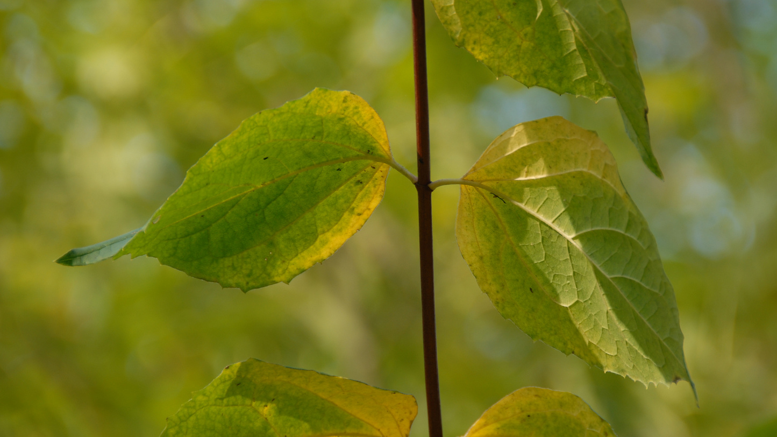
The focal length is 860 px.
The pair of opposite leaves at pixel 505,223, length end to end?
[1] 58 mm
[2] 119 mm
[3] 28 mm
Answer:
[2] 119 mm
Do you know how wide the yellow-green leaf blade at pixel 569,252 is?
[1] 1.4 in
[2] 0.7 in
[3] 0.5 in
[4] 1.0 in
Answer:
[1] 1.4 in
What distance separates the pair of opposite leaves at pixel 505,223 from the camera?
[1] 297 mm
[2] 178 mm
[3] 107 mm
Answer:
[2] 178 mm
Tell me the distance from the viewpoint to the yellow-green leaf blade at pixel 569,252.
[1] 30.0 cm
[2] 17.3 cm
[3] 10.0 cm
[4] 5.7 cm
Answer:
[2] 17.3 cm
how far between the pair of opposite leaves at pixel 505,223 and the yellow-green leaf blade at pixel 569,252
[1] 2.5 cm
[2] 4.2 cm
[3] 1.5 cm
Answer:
[3] 1.5 cm
